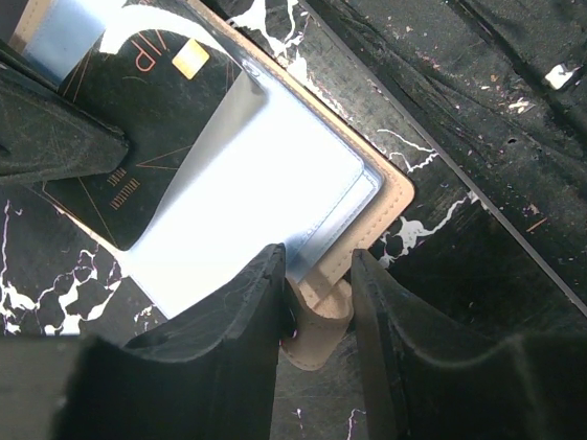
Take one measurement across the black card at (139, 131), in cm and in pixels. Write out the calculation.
Actual size ≈ 5.2 cm
Endpoints: (61, 84), (183, 158)
Apparent size = sqrt((183 - 61)^2 + (158 - 84)^2) = 143 px
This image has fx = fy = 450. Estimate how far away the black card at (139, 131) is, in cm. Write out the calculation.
Distance = focal length * actual size / apparent size = 450 * 5.2 / 143 = 16.4 cm
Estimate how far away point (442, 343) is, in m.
0.071
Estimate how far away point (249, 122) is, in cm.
15.1
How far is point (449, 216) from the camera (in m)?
0.140
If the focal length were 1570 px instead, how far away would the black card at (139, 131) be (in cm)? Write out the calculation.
Distance = focal length * actual size / apparent size = 1570 * 5.2 / 143 = 57.1 cm
